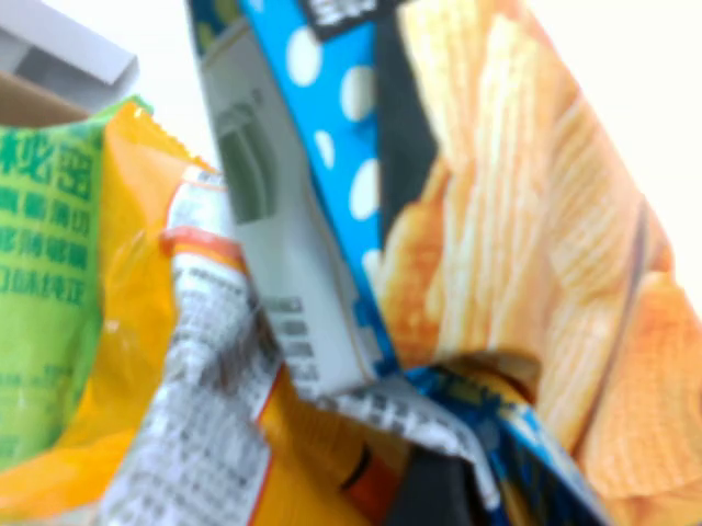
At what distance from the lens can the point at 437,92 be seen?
122 mm

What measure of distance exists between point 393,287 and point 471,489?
0.04 m

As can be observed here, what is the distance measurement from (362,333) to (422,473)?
0.04 m

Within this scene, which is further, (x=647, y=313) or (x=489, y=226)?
(x=647, y=313)

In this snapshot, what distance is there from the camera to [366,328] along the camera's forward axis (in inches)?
4.87

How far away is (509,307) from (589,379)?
0.164 feet

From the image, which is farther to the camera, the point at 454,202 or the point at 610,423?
the point at 610,423

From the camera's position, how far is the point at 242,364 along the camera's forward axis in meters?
0.16

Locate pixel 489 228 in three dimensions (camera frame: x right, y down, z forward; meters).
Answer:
(0.027, -0.009, 0.127)

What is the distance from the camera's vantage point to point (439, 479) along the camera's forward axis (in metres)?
0.09

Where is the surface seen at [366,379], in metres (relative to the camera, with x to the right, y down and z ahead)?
(0.003, 0.019, 0.125)

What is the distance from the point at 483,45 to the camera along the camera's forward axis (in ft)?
0.42

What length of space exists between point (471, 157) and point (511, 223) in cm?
1.6

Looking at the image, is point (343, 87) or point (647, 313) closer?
point (343, 87)

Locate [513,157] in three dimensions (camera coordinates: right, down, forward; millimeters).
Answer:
(32, -23, 128)

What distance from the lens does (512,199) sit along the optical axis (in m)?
0.13

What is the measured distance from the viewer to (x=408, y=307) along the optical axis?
12.3cm

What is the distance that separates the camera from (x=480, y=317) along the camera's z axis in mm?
128

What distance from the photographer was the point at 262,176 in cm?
13.1

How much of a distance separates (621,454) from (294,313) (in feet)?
0.32
